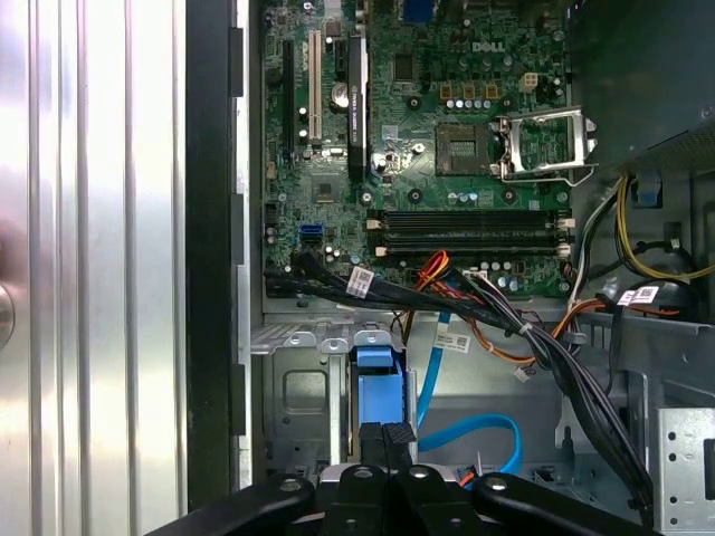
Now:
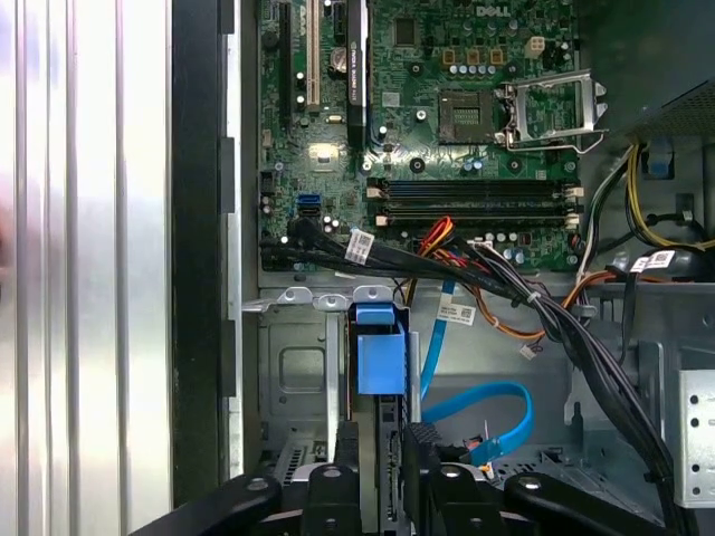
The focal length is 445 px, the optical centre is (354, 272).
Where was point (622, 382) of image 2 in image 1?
[608, 411]
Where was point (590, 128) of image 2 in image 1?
[581, 163]
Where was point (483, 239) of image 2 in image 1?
[478, 269]
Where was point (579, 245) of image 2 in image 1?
[570, 272]
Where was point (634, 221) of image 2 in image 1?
[622, 251]
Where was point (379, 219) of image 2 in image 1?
[378, 250]
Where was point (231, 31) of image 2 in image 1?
[240, 94]
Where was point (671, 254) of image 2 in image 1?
[656, 289]
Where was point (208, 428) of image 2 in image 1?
[220, 465]
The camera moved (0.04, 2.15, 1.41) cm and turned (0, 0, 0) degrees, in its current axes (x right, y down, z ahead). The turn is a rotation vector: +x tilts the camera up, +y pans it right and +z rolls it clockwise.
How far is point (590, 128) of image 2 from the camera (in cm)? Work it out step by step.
In image 1: (581, 163)
Lens distortion: small
With the camera's turn undone = (581, 163) rotated by (0, 0, 0) degrees = (581, 163)
Shift in y = 163 - 128 = 35 px
Pixels from centre = 163 - 272 = -109 px
Depth = (focal length × move down - pixels from centre × move ahead) / shift = (445 × 2.15 - (-109) × 1.41) / 35 = (956.75 - (-153.69)) / 35 = 1110.44 / 35 = 31.7 cm
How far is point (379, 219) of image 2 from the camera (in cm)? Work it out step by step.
In image 1: (378, 250)
Lens distortion: small
With the camera's turn undone = (378, 250) rotated by (0, 0, 0) degrees = (378, 250)
Shift in y = 250 - 219 = 31 px
Pixels from centre = 250 - 272 = -22 px
Depth = (focal length × move down - pixels from centre × move ahead) / shift = (445 × 2.15 - (-22) × 1.41) / 31 = (956.75 - (-31.02)) / 31 = 987.77 / 31 = 31.9 cm
